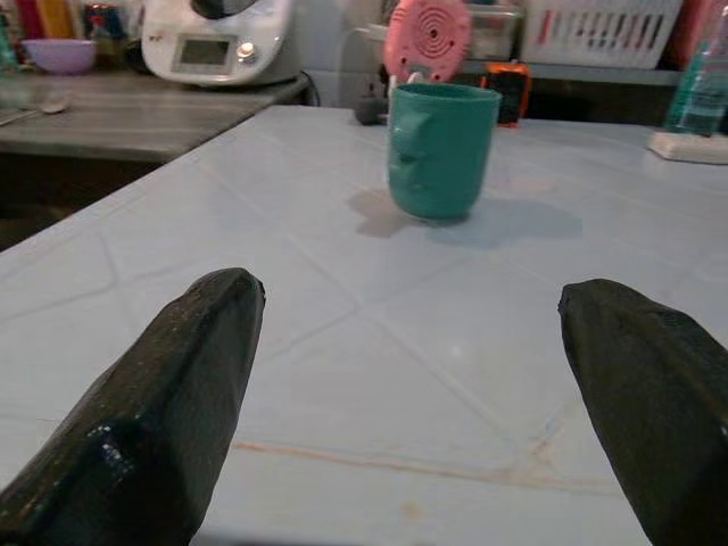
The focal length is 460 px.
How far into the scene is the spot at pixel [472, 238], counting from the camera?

0.347 m.

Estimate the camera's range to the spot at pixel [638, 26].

0.728 m.

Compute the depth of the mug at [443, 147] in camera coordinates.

0.322 m.

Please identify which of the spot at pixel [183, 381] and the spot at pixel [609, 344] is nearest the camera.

The spot at pixel [183, 381].

